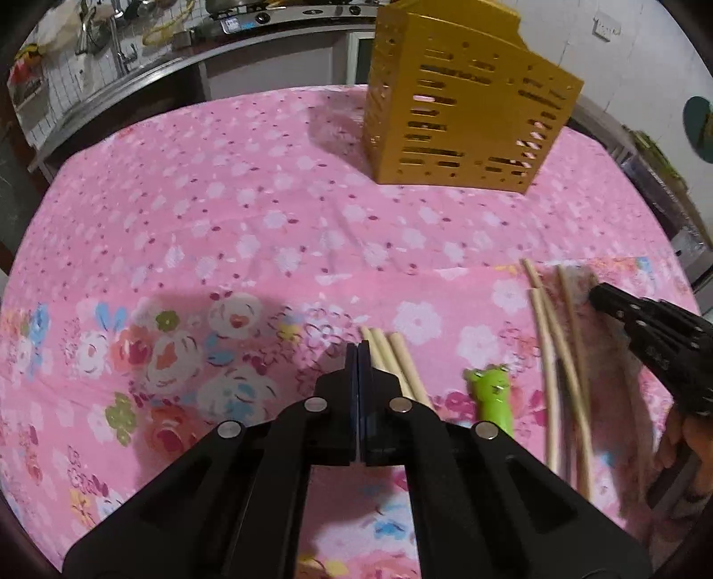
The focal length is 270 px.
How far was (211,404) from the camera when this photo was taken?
0.367 ft

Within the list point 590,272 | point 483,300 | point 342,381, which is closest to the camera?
point 342,381

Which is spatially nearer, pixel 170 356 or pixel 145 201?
pixel 170 356

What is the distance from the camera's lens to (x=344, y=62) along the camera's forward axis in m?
0.863

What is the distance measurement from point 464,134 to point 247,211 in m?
0.159

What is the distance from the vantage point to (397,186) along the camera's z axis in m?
0.197

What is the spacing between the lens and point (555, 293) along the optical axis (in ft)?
0.533

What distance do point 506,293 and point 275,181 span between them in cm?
17.8

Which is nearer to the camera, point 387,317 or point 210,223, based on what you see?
point 387,317

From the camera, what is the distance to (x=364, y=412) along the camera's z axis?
0.078 m

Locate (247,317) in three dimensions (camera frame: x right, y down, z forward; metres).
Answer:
(-0.057, 0.018, 0.136)

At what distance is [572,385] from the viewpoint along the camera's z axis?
0.410ft

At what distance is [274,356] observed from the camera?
0.423 feet

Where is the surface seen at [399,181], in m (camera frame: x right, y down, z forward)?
(0.033, -0.078, 0.196)

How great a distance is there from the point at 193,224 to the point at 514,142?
0.246m

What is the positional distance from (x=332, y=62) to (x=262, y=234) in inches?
45.01

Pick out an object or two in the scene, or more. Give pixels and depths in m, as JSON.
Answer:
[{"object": "soft pink floral cloth", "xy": [223, 200], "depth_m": 0.175}, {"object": "mustard-yellow plastic holder", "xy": [464, 112], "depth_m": 0.146}, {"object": "glossy green frog-headed utensil", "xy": [491, 396], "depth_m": 0.117}]

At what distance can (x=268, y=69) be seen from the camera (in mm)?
725
